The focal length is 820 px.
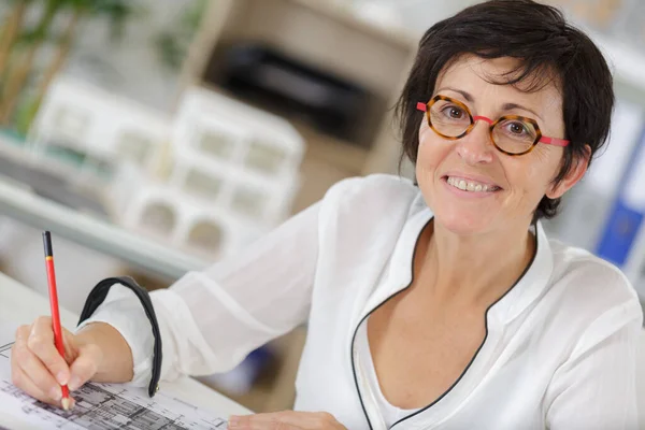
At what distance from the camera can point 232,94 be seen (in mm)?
3430

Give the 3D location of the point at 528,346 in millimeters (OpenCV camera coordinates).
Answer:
(274, 175, 1092)

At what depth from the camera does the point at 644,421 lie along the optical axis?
41.4 inches

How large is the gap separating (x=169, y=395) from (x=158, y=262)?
28.0 inches

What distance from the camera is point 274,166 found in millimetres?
3402

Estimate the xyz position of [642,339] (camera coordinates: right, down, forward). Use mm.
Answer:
(449, 174, 1152)

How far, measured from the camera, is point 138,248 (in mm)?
1699

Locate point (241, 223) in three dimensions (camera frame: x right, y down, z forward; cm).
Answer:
(-33, 3, 338)

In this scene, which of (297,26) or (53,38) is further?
(53,38)

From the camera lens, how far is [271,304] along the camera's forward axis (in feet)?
3.94

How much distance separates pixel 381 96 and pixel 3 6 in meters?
2.27

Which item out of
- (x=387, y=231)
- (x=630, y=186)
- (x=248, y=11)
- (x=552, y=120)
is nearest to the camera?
(x=552, y=120)

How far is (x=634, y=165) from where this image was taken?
2.93m

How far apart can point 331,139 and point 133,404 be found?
260 cm

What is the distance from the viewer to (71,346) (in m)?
0.91

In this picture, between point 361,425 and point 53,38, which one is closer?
point 361,425

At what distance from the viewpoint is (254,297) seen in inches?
46.6

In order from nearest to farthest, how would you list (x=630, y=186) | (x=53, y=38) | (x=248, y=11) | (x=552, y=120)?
(x=552, y=120), (x=630, y=186), (x=248, y=11), (x=53, y=38)

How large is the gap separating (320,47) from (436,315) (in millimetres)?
2608

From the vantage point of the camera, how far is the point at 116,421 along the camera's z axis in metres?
0.84

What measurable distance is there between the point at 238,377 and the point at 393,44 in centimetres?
160

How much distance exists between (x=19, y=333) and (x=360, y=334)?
47cm

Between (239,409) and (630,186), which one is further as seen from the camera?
(630,186)
